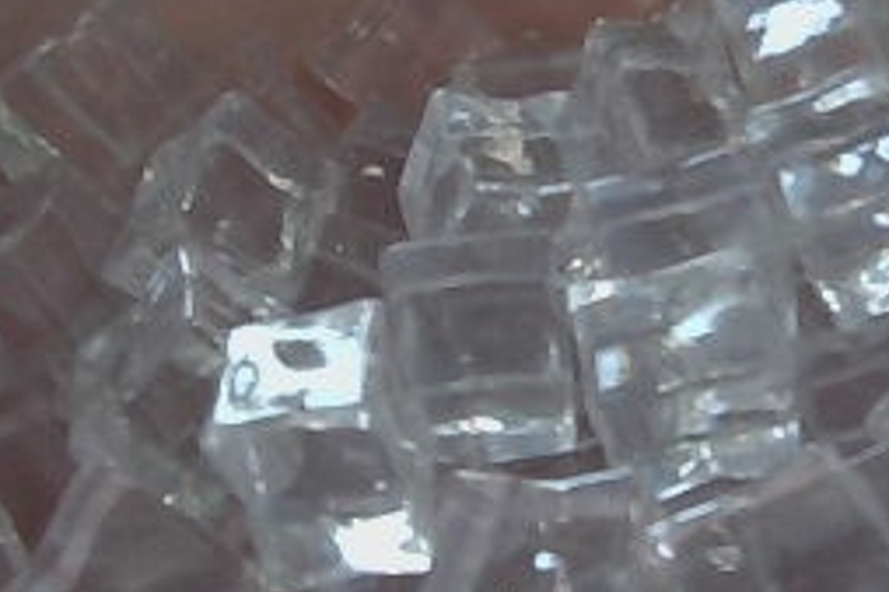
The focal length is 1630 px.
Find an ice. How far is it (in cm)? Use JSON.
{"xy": [323, 453], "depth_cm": 18.4}
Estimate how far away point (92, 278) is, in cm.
21.7
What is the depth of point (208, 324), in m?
0.199
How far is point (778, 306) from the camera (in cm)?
20.3
